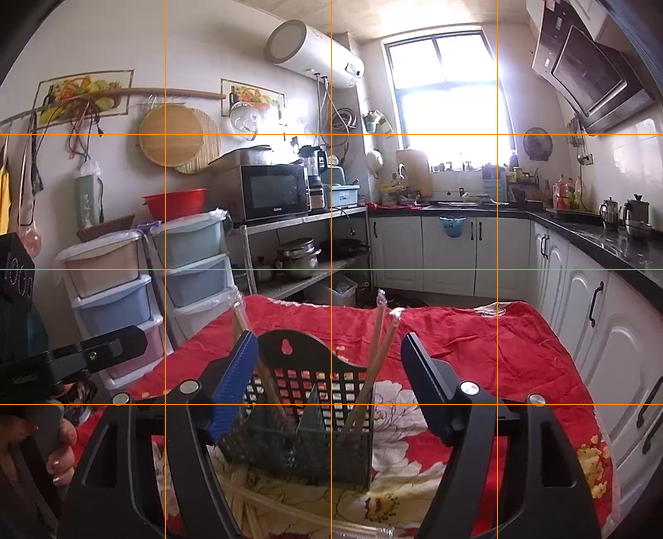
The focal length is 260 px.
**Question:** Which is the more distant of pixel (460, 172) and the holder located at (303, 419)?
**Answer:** My answer is pixel (460, 172).

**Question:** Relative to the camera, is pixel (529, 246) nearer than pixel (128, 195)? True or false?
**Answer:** false

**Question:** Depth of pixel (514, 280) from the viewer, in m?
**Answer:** Its depth is about 1.47 meters.

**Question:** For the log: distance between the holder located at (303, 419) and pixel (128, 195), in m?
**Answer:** Just about 1.24 meters.

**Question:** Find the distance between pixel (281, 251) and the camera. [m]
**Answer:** Roughly 1.42 meters from the viewpoint.

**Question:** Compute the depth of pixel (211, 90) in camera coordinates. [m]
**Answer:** Estimated at 1.12 meters.

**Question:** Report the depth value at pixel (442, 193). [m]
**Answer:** 2.10 meters, roughly.

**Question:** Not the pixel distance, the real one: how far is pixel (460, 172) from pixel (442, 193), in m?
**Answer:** Around 0.27 meters, point to point.

